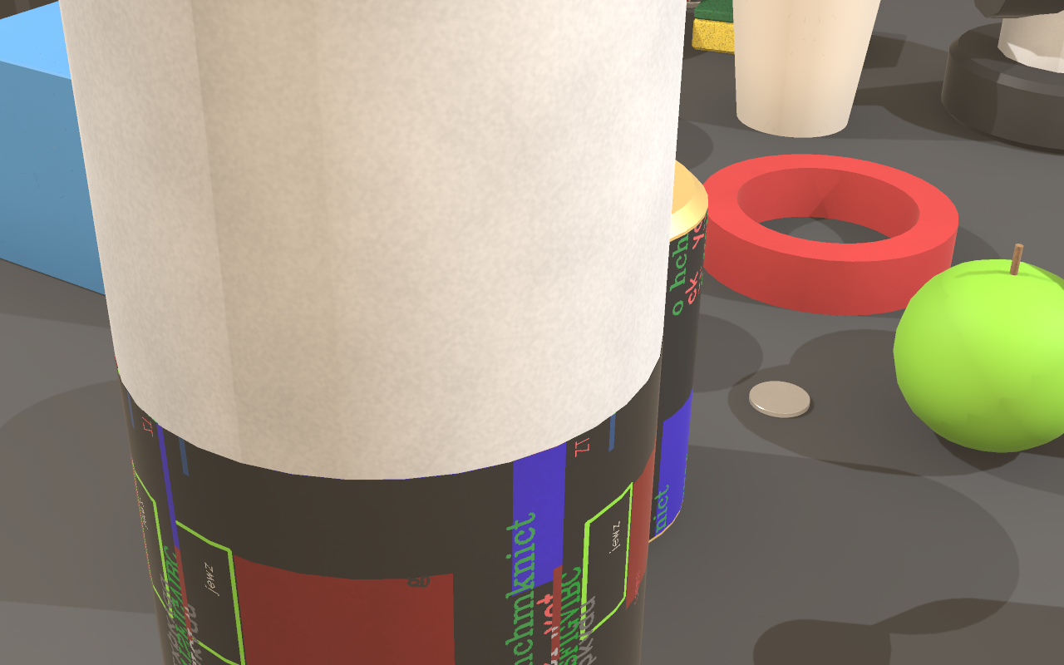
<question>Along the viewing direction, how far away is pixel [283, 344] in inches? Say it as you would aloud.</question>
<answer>seven inches</answer>
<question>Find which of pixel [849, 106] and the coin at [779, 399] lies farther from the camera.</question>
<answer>pixel [849, 106]</answer>
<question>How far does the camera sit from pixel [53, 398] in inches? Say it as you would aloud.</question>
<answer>nineteen inches</answer>
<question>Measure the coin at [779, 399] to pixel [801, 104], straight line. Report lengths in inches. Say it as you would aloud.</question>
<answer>ten inches</answer>
